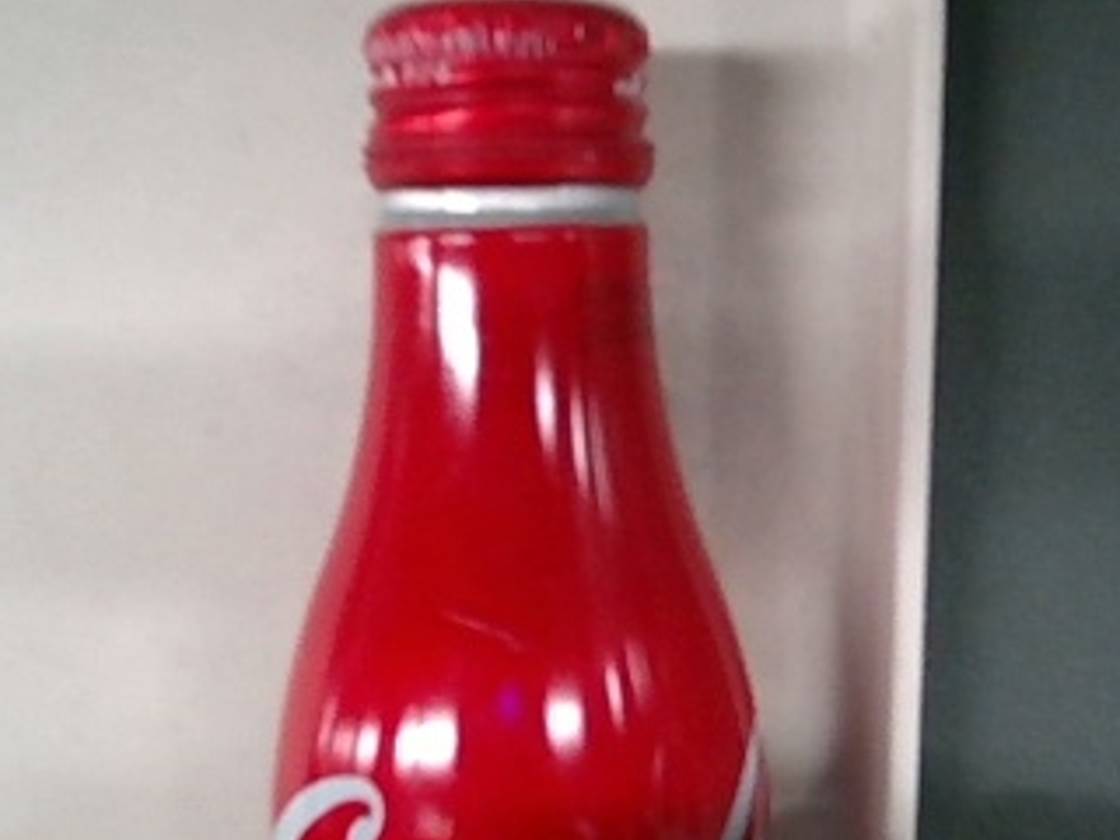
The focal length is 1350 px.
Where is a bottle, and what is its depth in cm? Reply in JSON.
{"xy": [523, 792], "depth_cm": 13.2}
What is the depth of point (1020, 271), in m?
0.166
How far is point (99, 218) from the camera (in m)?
0.182
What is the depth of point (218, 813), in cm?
19.0
